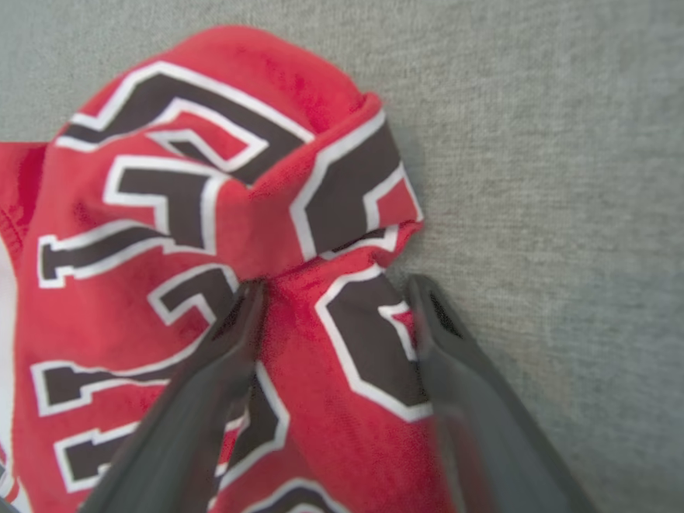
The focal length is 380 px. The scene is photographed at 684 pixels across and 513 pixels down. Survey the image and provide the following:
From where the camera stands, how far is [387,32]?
0.102 m

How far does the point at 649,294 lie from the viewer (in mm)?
77

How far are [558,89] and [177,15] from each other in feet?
0.431

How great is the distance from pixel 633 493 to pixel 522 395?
27mm

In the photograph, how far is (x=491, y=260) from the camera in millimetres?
89

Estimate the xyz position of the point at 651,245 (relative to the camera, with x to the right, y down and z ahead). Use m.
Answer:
(0.061, -0.002, 0.077)

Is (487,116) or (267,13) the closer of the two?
(487,116)

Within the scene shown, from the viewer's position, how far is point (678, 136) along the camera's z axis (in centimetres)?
7.5

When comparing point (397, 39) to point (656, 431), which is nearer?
point (656, 431)

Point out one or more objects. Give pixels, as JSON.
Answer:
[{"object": "garment", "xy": [175, 196]}]

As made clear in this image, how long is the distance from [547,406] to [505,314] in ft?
0.069

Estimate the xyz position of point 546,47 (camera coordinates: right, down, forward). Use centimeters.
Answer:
(4.5, -4.6, 8.6)

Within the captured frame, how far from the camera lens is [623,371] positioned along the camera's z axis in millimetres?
78

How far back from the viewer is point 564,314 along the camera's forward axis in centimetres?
8.3

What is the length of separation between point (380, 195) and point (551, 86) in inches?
1.73

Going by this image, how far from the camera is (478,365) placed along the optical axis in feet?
0.248

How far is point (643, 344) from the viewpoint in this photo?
0.077 m
